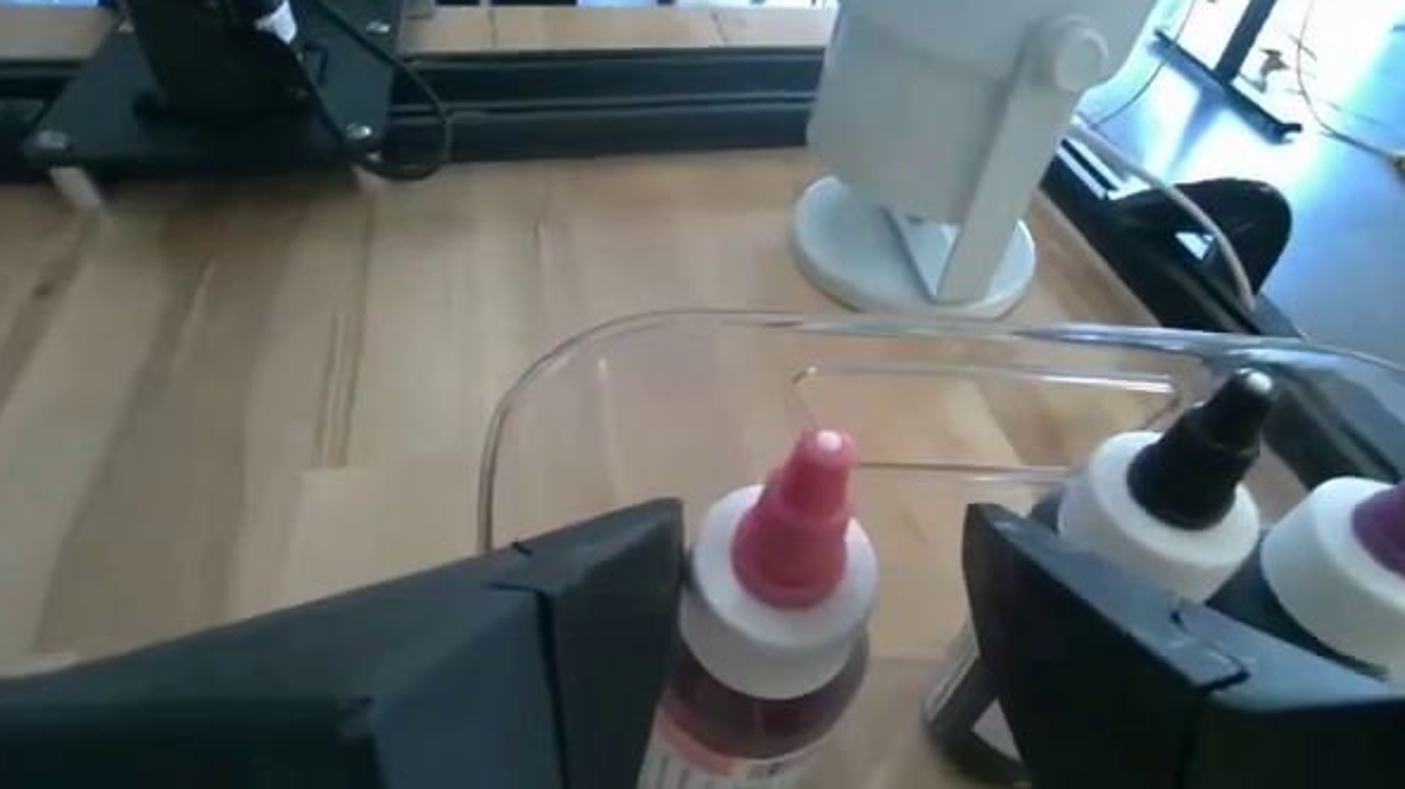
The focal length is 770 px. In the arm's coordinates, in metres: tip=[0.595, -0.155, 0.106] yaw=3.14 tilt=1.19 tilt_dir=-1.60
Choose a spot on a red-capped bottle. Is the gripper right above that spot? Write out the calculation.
Red-capped bottle: at (783, 602)
Spot straight below the gripper: (835, 533)
Error right in the picture ~ -0.008 m
Error up in the picture ~ -0.013 m
Picture right, in the arm's axes = (cos(yaw), sin(yaw)) = (cos(3.14), sin(3.14)) = (-1.000, 0.002)
Picture up, in the arm's axes = (-sin(yaw), cos(yaw)) = (-0.002, -1.000)
Move = error right * picture right + error up * picture up = -0.008 * (-1.000, 0.002) + (-0.013) * (-0.002, -1.000) = (0.008, 0.013) m
Target = tip + move = (0.595, -0.155) + (0.008, 0.013) = (0.603, -0.142) m
Length of the move = sqrt(0.008**2 + 0.013**2) = 0.015 m
Lined up (within 0.02 m)? 0.015 < 0.02, so yes
